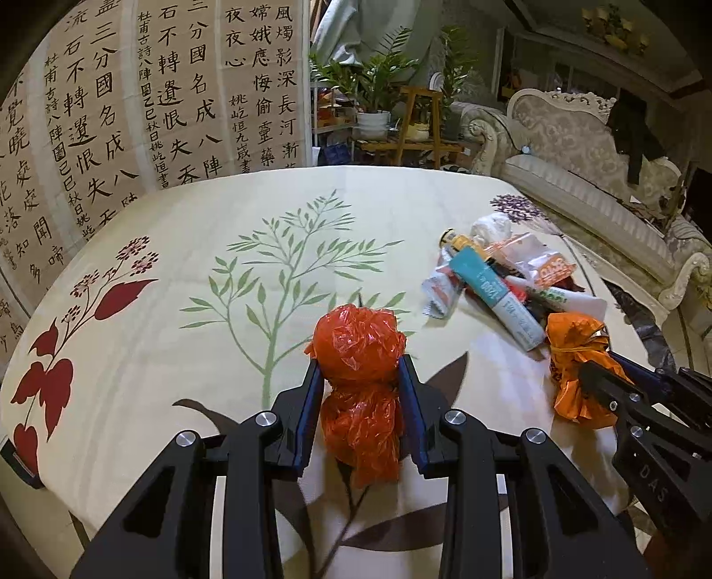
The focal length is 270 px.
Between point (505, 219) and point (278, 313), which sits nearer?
point (278, 313)

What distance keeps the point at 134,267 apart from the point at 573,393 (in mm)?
420

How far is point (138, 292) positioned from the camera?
8.09 inches

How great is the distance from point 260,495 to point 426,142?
1378 mm

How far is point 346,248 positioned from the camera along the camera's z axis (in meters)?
0.257

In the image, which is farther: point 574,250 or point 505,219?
point 574,250

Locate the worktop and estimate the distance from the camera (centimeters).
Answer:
(178, 355), 16.2 centimeters

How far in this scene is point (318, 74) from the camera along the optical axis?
32.74 inches

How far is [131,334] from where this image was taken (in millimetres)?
170

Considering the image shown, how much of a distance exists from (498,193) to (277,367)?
1.378ft

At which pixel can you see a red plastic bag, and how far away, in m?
(358,343), 0.105 m

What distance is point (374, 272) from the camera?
232mm

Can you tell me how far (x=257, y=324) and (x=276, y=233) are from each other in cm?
12.6

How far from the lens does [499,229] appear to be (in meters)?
0.245

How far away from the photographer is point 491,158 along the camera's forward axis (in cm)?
133.1

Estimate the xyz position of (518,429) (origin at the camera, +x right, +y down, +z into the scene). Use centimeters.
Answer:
(9.8, 8.0, 13.4)

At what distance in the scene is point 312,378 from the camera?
9.9 cm

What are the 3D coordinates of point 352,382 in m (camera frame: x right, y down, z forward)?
(-0.003, 0.033, 0.106)

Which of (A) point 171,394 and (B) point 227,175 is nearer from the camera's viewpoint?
(A) point 171,394
